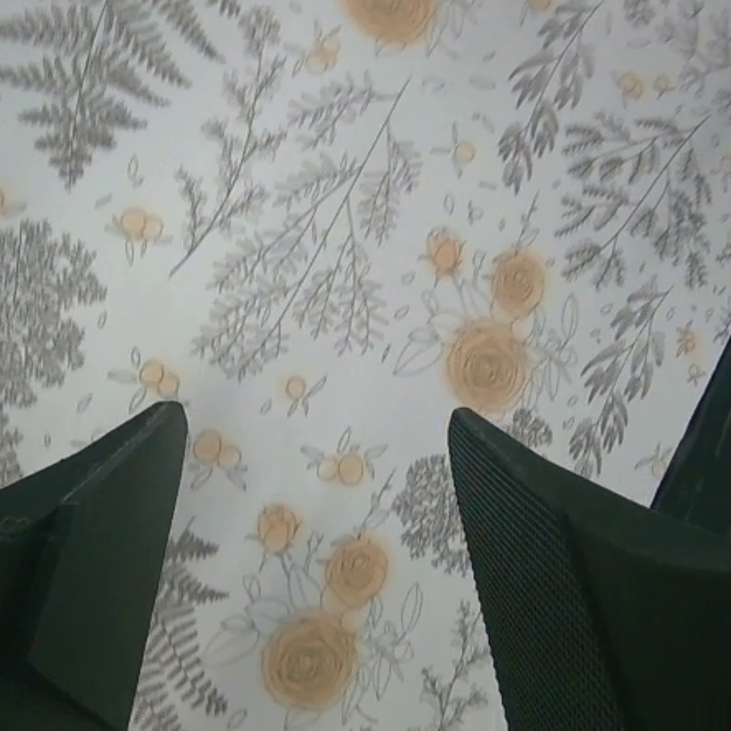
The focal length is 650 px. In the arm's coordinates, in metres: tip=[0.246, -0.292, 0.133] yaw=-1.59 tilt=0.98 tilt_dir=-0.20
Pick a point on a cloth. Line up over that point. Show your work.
Cloth: at (332, 193)
Going straight down, the gripper lands at: (238, 406)
Error right in the picture ≈ 0.039 m
Error up in the picture ≈ 0.091 m
Picture right, in the arm's axes = (cos(yaw), sin(yaw)) = (cos(-1.59), sin(-1.59)) = (-0.019, -1.000)
Picture up, in the arm's axes = (-sin(yaw), cos(yaw)) = (1.000, -0.019)
Move = error right · picture right + error up · picture up = 0.039 · (-0.019, -1.000) + 0.091 · (1.000, -0.019) = (0.090, -0.041) m
New position = tip + move = (0.246, -0.292) + (0.090, -0.041) = (0.336, -0.333) m
Distance to move = √(0.090² + (-0.041)²) = 0.099 m
Lined up to begin with (within 0.02 m)? 0.099 ≥ 0.02, so no
